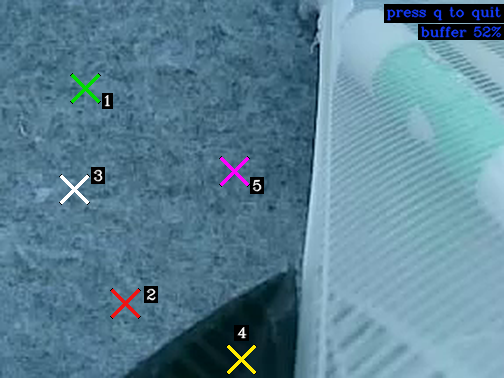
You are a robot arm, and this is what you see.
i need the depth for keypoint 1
I'd estimate 9.8 inches.
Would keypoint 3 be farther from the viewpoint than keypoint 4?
yes
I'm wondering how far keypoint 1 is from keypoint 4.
6.0 inches or so.
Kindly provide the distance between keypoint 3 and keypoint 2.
Close to 1.6 inches.
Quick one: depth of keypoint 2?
Keypoint 2 sits about 10.2 inches away.
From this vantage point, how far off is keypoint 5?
The depth is 9.9 inches.
